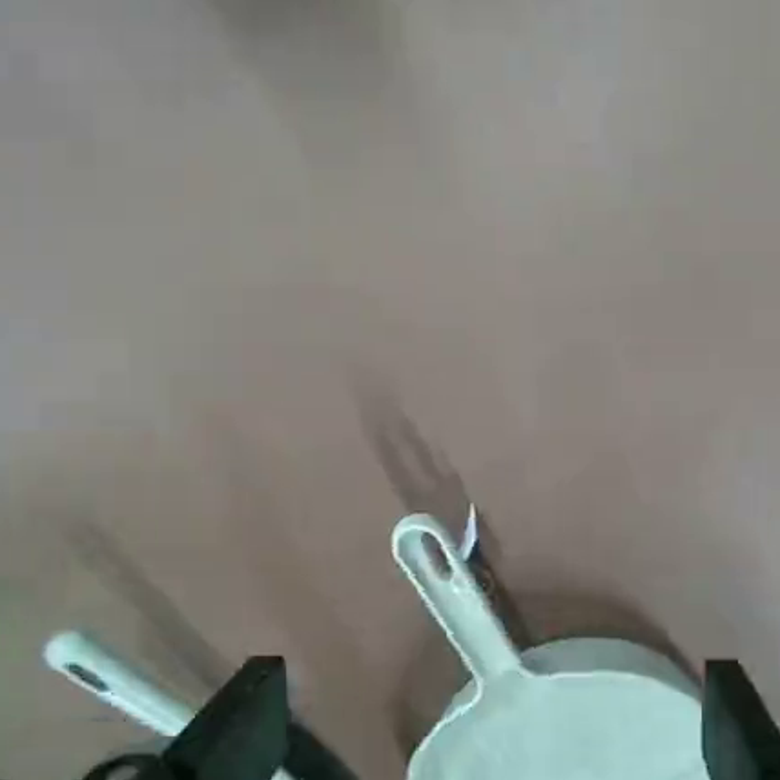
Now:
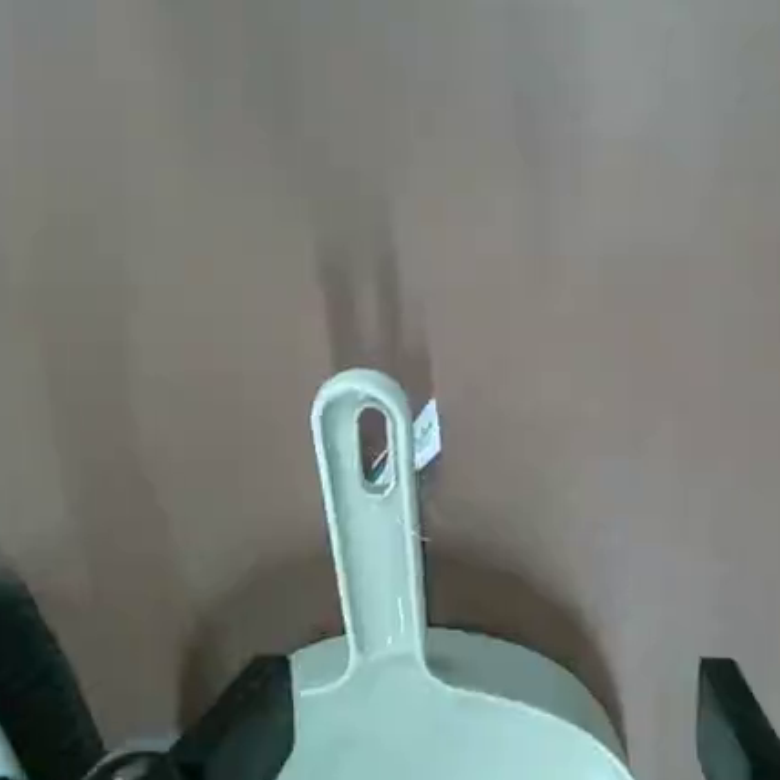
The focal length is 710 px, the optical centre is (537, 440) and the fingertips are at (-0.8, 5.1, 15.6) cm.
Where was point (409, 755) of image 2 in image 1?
[553, 732]
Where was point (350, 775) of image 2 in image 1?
[523, 757]
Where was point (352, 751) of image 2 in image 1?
[509, 746]
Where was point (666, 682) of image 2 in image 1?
[704, 628]
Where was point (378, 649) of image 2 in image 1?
[493, 671]
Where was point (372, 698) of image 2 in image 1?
[503, 704]
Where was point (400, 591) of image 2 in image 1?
[491, 632]
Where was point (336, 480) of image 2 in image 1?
[424, 583]
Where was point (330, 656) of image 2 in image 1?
[471, 684]
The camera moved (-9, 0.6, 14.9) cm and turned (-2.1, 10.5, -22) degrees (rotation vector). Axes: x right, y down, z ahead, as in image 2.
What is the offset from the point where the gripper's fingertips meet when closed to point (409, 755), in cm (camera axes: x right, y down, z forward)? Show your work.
Same point in image 1: (553, 732)
Lens distortion: small
Corrected for the turn = (553, 732) rotated by (2.1, -10.5, 22) degrees = (318, 670)
Parallax in x = 318 - 409 = -91 px
Pixels from centre = 318 - 537 = -219 px
Depth = (focal length * move right - pixels from centre * move ahead) / parallax = (710 * (-9) - (-219) * 14.9) / (-91) = (-6390 - (-3263.1)) / (-91) = -3126.9 / (-91) = 34.4 cm
Right of the camera = (x - centre x) * depth / focal length = (409 - 537) * 34.4 / 710 = -6.2 cm
Down from the camera = (y - centre y) * depth / focal length = (755 - 440) * 34.4 / 710 = 15.3 cm
Offset = (right, down, depth) - fingertips = (-6.2, 15.3, 34.4) - (-0.8, 5.1, 15.6) = (-5.4, 10.2, 18.8) cm
If I closed now, would that point be between the fingertips? no
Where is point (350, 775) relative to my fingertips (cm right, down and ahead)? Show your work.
Same point in image 1: (523, 757)
Lens distortion: small
Corrected for the turn = (523, 757) rotated by (2.1, -10.5, 22) degrees = (279, 684)
Parallax in y = 684 - 775 = -91 px
Pixels from centre = 684 - 440 = 244 px
Depth = (focal length * move down - pixels from centre * move ahead) / parallax = (710 * 0.6 - 244 * 14.9) / (-91) = (426 - 3635.6) / (-91) = -3209.6 / (-91) = 35.3 cm
Right of the camera = (x - centre x) * depth / focal length = (350 - 537) * 35.3 / 710 = -9.3 cm
Down from the camera = (y - centre y) * depth / focal length = (775 - 440) * 35.3 / 710 = 16.7 cm
Offset = (right, down, depth) - fingertips = (-9.3, 16.7, 35.3) - (-0.8, 5.1, 15.6) = (-8.5, 11.6, 19.7) cm
If I closed now, would that point be between the fingertips? no
